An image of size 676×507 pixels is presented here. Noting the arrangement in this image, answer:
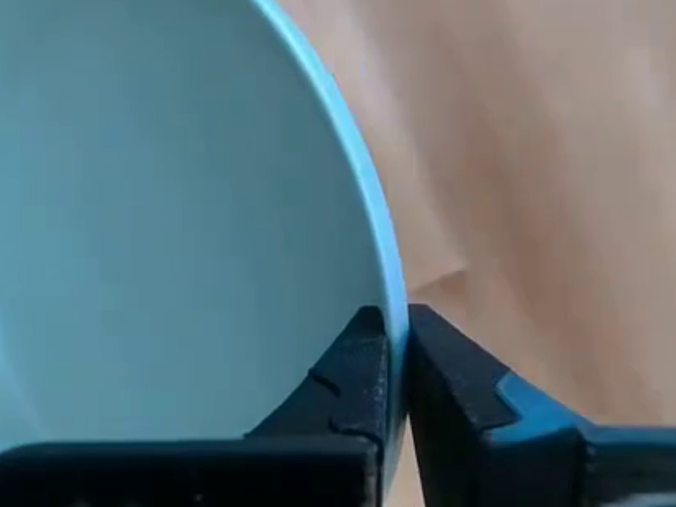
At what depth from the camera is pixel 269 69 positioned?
0.363ft

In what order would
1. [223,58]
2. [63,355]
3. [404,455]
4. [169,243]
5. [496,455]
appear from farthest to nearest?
1. [404,455]
2. [63,355]
3. [169,243]
4. [223,58]
5. [496,455]

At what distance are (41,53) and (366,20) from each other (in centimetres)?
12.8

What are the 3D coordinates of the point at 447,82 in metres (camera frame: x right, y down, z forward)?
(0.045, -0.071, 0.218)

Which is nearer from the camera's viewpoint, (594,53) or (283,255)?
(283,255)

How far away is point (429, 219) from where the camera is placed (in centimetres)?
22.5

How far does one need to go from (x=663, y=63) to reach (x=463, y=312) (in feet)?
0.417

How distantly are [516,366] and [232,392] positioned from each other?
13.6 cm

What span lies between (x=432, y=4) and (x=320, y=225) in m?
0.146

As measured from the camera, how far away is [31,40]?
0.144 m

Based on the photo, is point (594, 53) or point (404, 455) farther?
point (404, 455)

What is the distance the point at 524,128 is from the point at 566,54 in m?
0.033

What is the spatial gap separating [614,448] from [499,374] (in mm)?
38

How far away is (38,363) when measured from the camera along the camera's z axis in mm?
169

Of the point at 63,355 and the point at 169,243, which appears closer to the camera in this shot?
the point at 169,243

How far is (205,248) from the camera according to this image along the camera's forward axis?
0.136 meters

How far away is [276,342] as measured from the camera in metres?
0.130

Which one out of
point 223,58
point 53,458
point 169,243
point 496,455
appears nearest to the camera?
point 53,458

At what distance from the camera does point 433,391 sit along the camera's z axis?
7.7cm

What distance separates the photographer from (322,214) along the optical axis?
0.371ft

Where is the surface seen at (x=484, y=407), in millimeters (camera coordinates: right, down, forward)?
(18, 19, 65)

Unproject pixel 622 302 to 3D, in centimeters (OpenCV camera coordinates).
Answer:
(11.7, 2.0, 21.7)

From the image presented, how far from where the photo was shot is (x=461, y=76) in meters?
0.217
